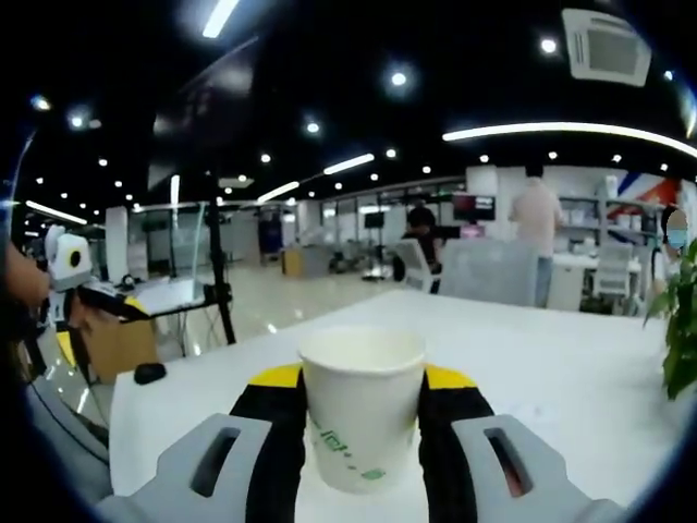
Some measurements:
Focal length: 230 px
Of the two, the point at (347, 254) and the point at (419, 300), the one nearest the camera is the point at (419, 300).
In camera coordinates, the point at (332, 386) has a depth of 7cm.
In this image, the depth of the point at (383, 256) is roughly 574cm.
